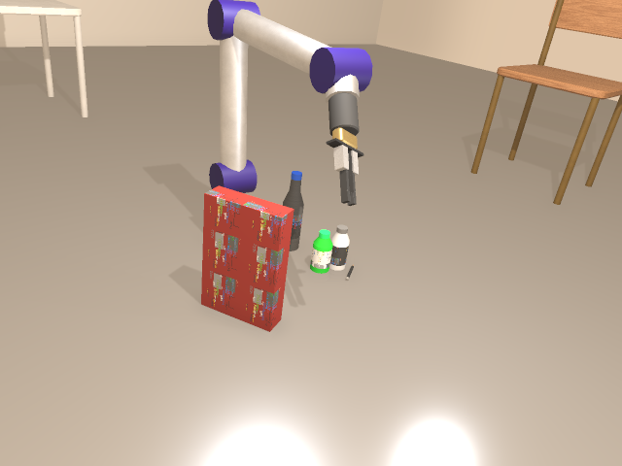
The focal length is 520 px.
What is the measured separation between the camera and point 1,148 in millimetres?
1916

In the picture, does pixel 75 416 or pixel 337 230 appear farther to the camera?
pixel 337 230

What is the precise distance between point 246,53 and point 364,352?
0.771m

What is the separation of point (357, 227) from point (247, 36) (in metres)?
0.720

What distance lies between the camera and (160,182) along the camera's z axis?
1.817 metres

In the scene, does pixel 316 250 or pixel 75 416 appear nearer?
pixel 75 416

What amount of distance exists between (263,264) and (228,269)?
3.73 inches

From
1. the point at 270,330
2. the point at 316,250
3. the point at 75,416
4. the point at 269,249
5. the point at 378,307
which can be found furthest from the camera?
the point at 316,250

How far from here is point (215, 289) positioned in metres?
1.176

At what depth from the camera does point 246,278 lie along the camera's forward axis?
3.684 ft

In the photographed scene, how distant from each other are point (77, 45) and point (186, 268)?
1422mm

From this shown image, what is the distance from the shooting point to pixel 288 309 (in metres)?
1.240

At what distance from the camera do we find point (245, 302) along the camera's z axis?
3.777ft

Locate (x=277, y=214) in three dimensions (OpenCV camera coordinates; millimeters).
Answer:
(-67, -38, 1036)

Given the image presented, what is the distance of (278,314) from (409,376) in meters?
0.316

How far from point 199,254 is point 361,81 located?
649mm

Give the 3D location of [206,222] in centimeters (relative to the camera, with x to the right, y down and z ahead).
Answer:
(-22.5, -2.2, 111.1)

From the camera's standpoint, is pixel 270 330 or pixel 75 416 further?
pixel 270 330

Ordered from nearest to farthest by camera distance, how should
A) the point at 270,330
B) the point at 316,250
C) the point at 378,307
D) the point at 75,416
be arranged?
the point at 75,416
the point at 270,330
the point at 378,307
the point at 316,250

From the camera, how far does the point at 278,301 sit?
1.146 meters

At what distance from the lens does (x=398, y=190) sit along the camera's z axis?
2020 mm

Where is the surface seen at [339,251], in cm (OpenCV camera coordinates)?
(7.8, 5.1, 139.9)

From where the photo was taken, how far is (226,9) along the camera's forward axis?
1196mm
